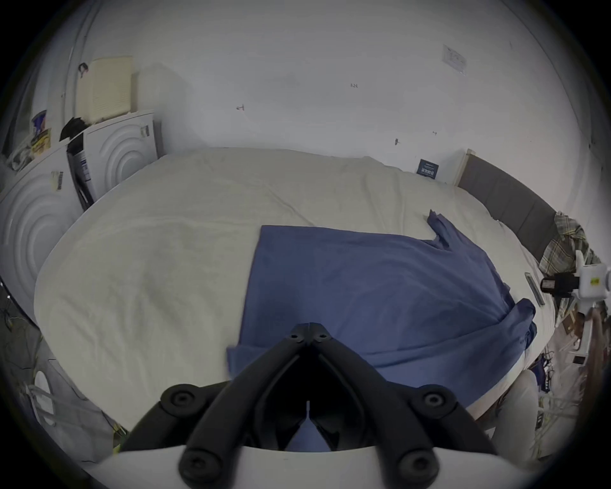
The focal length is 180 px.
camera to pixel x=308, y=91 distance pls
782 mm.

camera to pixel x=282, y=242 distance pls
330 mm.

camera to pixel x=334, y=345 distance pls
81 mm.

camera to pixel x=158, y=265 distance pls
250 mm.

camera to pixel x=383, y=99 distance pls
781 mm.

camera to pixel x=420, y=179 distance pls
916 mm.

